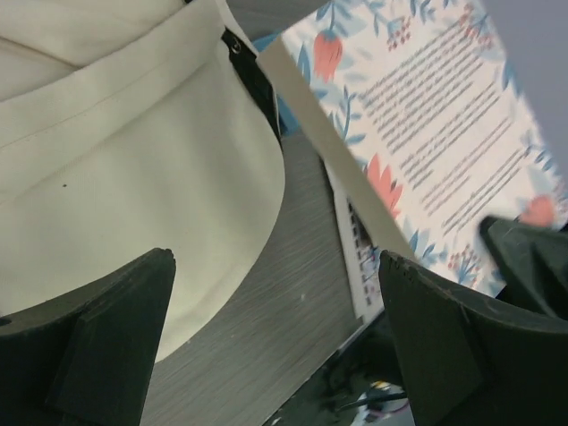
Which is farther away in this picture, point column 183, row 45 or point column 303, row 362?
Options: point column 183, row 45 | point column 303, row 362
point column 303, row 362
Could you estimate how far point column 392, row 396 is from the camera?
Options: 51.1 centimetres | 36.4 centimetres
51.1 centimetres
I'd like to know the distance between point column 17, row 197 and point column 303, row 362.
Options: 245.0 centimetres | 34.3 centimetres | 66.1 centimetres | 127.2 centimetres
34.3 centimetres
Find the distance between point column 183, row 45 and point column 392, row 396.
Options: 13.6 centimetres | 26.7 centimetres | 52.3 centimetres
52.3 centimetres
Distance of point column 308, row 265 relative to point column 362, row 179?
Options: 78.3 centimetres | 46.4 centimetres | 27.5 centimetres
27.5 centimetres
